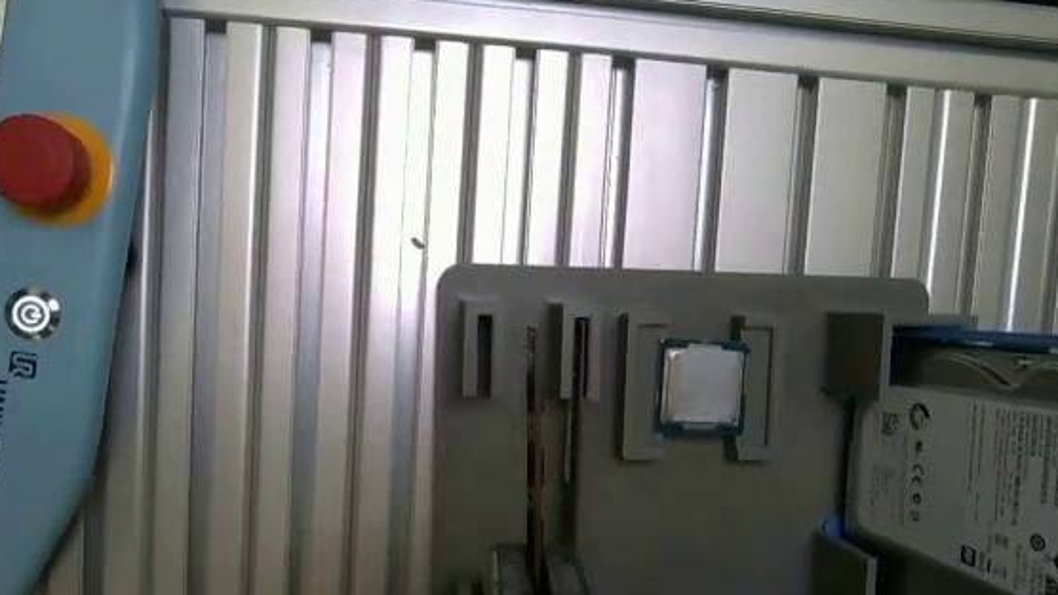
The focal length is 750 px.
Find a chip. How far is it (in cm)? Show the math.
Position in the image: (705, 388)
Opposite edges: (699, 430), (703, 342)
Size in pixels = sqrt((703 - 699)^2 + (430 - 342)^2) = 88 px
Physical size ≈ 3.4 cm
Depth = focal length * physical size / size in pixels = 750 * 3.4 / 88 = 29.0 cm
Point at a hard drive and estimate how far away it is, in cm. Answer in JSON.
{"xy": [982, 470], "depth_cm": 24.0}
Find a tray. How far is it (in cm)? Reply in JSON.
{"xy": [497, 305], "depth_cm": 27.4}
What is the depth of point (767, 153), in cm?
30.8
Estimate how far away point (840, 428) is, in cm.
31.3
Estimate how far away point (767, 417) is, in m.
0.30
